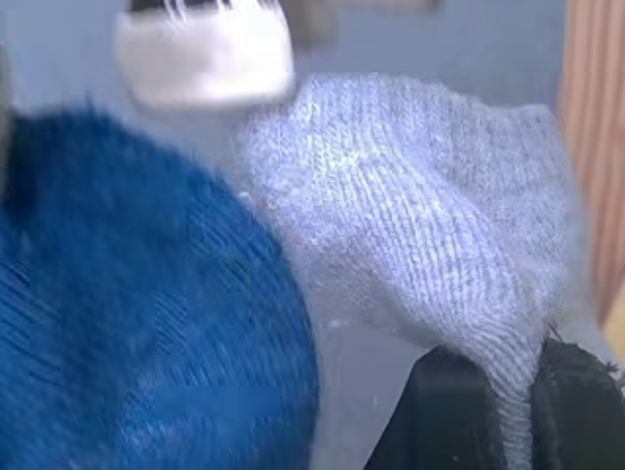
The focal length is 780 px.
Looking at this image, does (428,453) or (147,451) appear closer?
(428,453)

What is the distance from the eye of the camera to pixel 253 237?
0.334 ft

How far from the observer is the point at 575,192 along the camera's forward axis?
11.8 centimetres

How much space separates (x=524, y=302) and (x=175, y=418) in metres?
0.044

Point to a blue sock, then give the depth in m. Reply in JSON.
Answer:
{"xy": [44, 431], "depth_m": 0.092}

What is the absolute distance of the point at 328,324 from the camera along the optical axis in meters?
0.097

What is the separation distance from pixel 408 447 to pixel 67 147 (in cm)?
6.1

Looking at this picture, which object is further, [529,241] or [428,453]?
[529,241]

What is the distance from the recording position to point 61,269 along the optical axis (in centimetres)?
10.1

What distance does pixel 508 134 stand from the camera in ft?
0.377

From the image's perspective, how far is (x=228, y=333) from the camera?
99 mm

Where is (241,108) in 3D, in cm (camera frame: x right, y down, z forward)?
(-0.9, -1.6, 10.3)

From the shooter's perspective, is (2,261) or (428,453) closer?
(428,453)

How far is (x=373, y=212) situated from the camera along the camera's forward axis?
93 mm

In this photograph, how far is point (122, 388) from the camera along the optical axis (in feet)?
0.319

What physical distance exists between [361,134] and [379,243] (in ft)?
0.056

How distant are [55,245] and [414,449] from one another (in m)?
0.055

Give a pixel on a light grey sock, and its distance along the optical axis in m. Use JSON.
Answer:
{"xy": [410, 216], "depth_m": 0.091}

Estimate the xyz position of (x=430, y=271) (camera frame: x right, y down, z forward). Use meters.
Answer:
(0.013, 0.004, 0.087)
